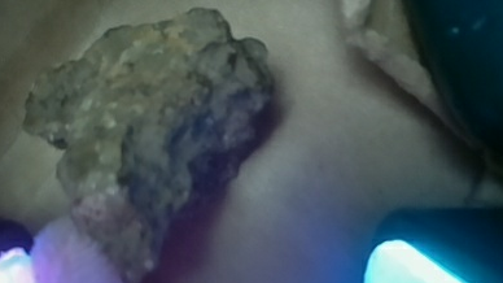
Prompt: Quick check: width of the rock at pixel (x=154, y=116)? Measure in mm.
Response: 30mm

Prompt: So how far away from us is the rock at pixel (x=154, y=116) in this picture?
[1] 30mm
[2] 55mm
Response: 2

